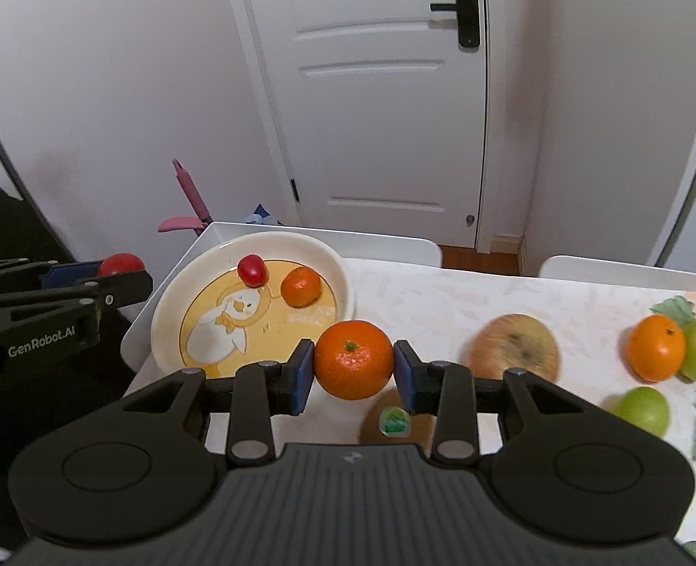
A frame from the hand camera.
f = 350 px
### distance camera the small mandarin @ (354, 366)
Somewhere near 12.4 centimetres.

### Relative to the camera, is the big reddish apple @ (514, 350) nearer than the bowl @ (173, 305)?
Yes

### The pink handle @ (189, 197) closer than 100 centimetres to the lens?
Yes

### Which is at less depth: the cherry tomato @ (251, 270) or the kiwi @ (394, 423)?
The kiwi, I think.

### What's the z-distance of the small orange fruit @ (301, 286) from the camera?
That's 31.6 centimetres.

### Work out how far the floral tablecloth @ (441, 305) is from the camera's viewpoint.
Looks like 31.9 centimetres.

